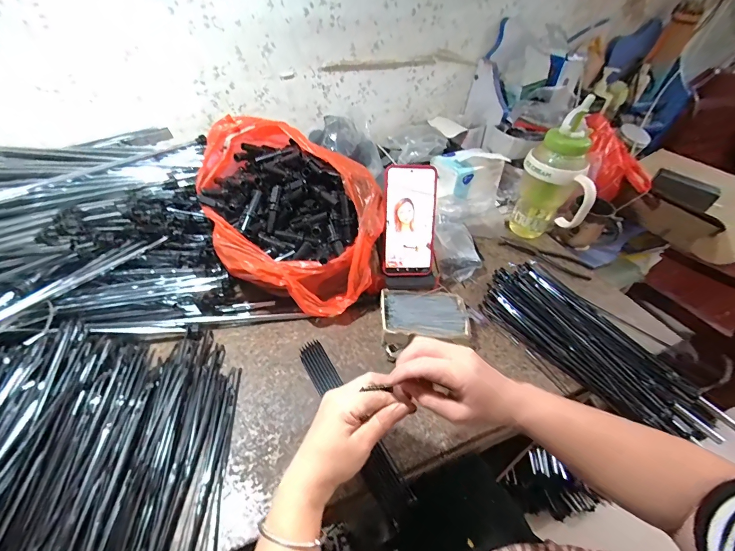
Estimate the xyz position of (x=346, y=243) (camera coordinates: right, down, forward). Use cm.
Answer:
(-3.2, -4.8, 53.1)

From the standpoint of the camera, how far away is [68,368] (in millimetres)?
380

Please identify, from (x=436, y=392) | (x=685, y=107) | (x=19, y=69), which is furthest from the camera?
(x=685, y=107)

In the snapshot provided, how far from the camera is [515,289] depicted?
0.577 meters

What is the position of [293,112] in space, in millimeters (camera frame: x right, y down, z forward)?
(-156, -345, 733)

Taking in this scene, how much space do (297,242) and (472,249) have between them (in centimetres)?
32.7

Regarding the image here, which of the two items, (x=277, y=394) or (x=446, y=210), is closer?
(x=277, y=394)

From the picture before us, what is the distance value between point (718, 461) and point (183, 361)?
1.856 feet

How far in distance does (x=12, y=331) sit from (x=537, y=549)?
2.353 feet

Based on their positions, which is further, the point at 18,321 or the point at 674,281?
the point at 674,281

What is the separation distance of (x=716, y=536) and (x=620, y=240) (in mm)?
720

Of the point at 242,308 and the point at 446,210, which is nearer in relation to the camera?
the point at 242,308

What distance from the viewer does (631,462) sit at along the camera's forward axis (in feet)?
1.038

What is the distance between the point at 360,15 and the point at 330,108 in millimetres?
178

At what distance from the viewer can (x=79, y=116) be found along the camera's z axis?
597 millimetres

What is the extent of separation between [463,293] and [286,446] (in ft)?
1.245

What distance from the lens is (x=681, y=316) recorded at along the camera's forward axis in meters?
1.221

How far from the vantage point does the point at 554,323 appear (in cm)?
54.8

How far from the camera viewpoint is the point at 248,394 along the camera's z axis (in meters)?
0.452

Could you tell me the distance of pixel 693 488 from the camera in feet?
1.003

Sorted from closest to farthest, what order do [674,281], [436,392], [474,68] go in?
[436,392] < [474,68] < [674,281]

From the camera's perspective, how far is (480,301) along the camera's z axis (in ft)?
1.976

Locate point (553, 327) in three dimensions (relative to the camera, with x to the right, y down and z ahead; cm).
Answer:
(28.4, 7.9, 54.6)
